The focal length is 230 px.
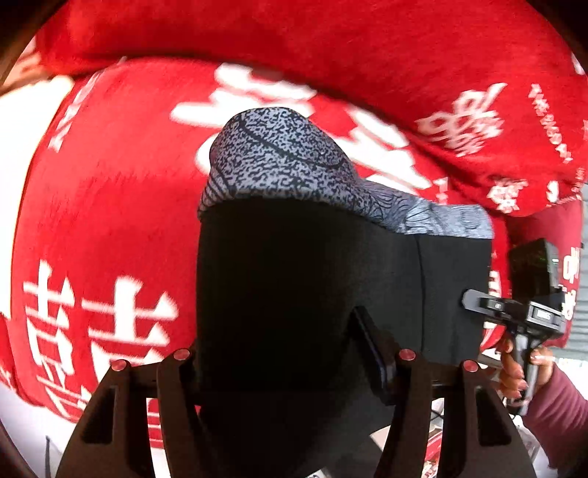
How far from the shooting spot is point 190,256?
0.166 m

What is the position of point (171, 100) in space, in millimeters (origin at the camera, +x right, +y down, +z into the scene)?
(-126, -152, 168)

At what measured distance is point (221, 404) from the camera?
72mm

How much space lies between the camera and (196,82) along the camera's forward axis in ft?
0.589

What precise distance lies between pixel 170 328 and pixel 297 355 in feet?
0.405

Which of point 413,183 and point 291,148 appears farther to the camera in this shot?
point 413,183

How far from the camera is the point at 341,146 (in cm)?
25.0

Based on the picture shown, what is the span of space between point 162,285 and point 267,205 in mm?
125

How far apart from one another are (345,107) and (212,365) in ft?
1.049

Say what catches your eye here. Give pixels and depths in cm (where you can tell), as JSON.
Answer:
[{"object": "folded black pants", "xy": [294, 276], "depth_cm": 8.8}, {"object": "grey speckled waistband", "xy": [279, 158], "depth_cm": 9.1}, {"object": "maroon sleeve", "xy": [559, 416]}, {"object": "raised cushion", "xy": [331, 55]}, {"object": "red blanket", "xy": [110, 206], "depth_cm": 14.0}]

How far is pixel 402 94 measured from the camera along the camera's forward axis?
0.215 meters

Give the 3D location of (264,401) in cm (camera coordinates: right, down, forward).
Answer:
(-1.3, 6.3, 7.9)

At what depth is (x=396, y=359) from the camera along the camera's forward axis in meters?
0.077

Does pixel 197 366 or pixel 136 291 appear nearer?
pixel 197 366

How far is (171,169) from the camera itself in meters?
0.165

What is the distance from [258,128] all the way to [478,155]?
1.401 feet

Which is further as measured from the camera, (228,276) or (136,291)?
(136,291)

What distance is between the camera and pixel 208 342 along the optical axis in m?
0.079
